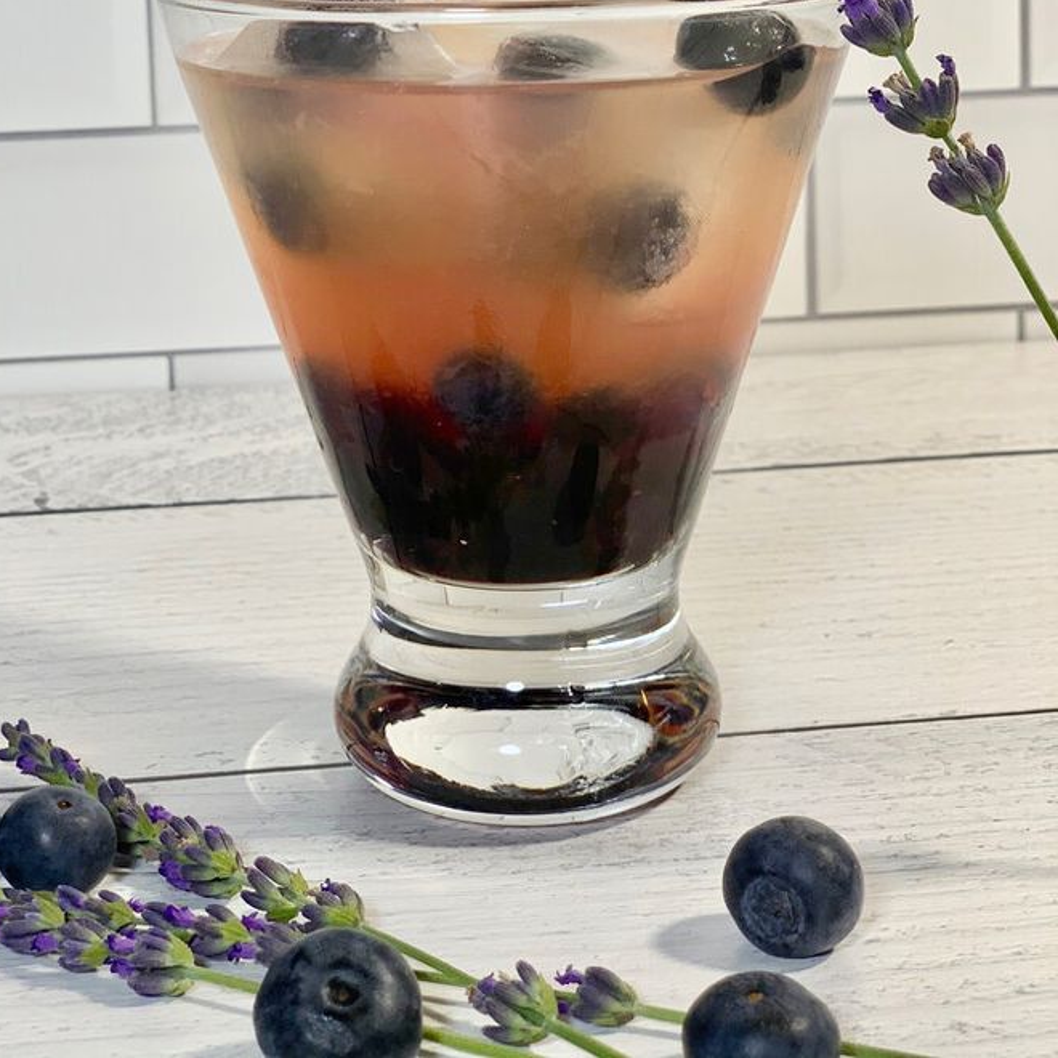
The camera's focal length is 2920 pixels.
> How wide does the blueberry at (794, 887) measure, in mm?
Approximately 17 mm
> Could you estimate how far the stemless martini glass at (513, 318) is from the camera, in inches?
Approximately 15.3 in
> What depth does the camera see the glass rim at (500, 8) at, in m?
Approximately 0.362 m
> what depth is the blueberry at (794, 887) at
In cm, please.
Approximately 36.2 cm
